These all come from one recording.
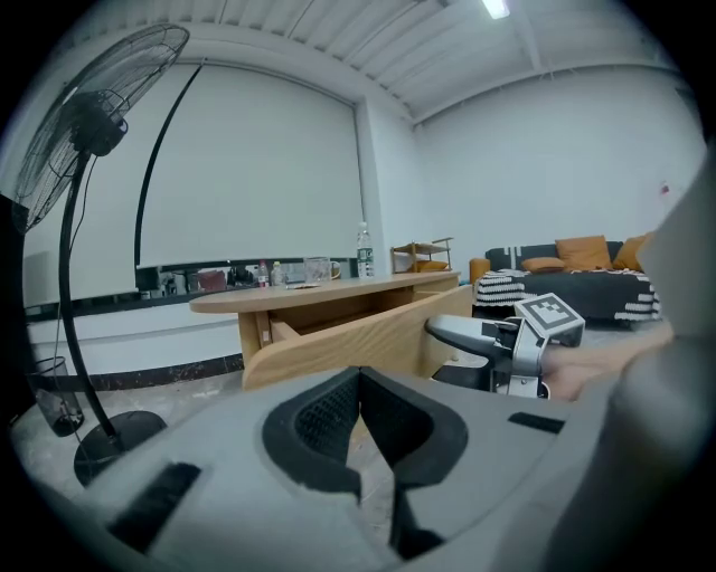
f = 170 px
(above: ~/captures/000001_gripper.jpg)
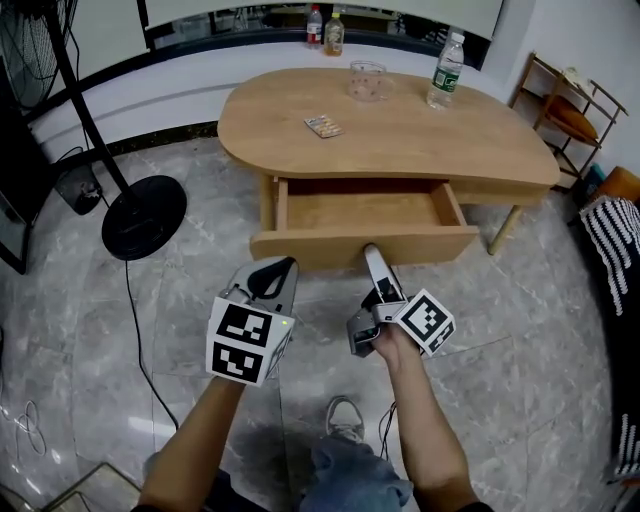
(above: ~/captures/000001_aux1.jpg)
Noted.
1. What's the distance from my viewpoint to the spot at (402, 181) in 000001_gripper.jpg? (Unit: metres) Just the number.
1.74
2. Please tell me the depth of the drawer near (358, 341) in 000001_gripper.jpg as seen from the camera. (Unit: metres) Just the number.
0.12
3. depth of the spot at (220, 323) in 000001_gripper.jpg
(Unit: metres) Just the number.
0.75
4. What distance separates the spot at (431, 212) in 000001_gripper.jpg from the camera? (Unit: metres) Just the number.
2.16
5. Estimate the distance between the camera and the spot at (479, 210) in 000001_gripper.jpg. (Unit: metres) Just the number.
1.74
